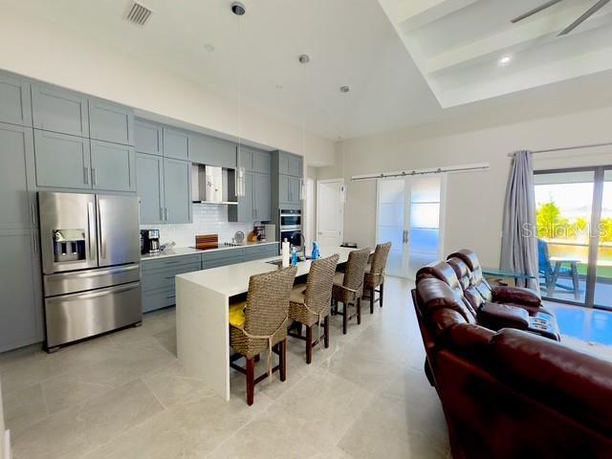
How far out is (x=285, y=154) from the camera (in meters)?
5.21

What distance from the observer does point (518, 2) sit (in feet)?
8.77

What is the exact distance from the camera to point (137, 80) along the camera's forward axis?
10.1 ft

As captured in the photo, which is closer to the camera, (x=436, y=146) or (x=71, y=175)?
(x=71, y=175)

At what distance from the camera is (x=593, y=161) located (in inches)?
144

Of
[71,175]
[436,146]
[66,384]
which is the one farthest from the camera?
[436,146]

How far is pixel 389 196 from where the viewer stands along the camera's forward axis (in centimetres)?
562

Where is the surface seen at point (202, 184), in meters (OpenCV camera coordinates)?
(-1.75, -0.77, 4.31)

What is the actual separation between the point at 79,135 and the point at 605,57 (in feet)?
20.8

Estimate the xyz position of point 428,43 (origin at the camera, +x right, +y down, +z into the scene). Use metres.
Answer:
(1.62, -2.45, 3.36)

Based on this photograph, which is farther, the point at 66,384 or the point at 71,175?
the point at 71,175

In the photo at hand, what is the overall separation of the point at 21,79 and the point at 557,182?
6.88m

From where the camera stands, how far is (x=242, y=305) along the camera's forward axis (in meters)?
2.22

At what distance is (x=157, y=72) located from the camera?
10.7 ft

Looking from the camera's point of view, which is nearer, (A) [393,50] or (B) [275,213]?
(A) [393,50]

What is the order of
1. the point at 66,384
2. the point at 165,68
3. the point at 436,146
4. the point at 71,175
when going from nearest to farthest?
the point at 66,384
the point at 71,175
the point at 165,68
the point at 436,146

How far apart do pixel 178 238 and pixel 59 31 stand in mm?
2728

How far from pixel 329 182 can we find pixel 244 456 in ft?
18.8

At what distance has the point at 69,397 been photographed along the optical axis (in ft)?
6.49

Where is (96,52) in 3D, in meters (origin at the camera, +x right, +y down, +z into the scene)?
(-2.28, -1.92, 2.76)

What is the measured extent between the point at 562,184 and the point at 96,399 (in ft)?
20.8

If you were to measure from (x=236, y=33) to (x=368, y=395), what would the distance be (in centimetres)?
373

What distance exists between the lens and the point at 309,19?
2609 mm
